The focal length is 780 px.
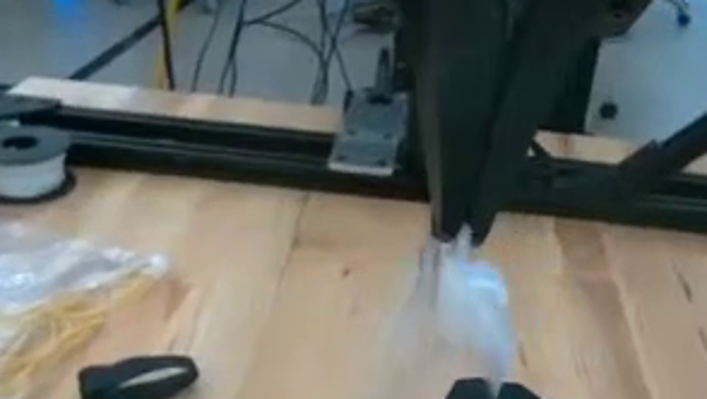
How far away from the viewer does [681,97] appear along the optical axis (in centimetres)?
312.7

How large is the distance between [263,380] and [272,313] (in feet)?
0.207

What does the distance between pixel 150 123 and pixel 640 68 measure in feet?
10.521

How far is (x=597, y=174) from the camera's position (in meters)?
0.614

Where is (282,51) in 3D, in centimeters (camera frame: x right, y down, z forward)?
(-28.6, -61.0, 340.0)

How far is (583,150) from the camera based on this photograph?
0.704 metres

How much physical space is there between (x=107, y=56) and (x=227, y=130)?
2884 millimetres

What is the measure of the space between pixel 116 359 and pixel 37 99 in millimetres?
359

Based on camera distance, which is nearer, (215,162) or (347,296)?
(347,296)

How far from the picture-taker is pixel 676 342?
46.0cm

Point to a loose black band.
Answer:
[140, 378]

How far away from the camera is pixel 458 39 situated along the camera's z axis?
0.500ft

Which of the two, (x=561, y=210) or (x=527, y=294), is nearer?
(x=527, y=294)

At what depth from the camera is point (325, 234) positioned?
560 millimetres

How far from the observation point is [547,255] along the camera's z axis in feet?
1.798

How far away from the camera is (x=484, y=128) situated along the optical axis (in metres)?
0.155

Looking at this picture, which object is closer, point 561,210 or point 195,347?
point 195,347

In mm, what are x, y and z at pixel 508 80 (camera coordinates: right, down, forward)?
(31, -23, 155)
